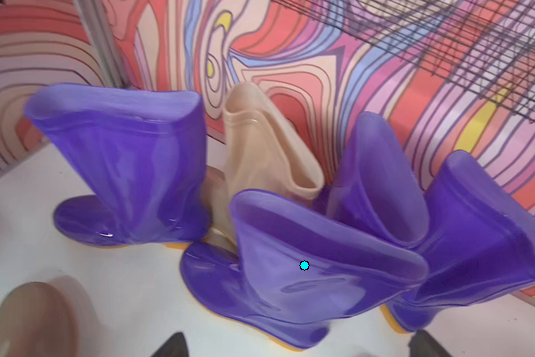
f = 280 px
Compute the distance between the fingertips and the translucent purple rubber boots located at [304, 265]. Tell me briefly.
Around 14.5 cm, I'd say.

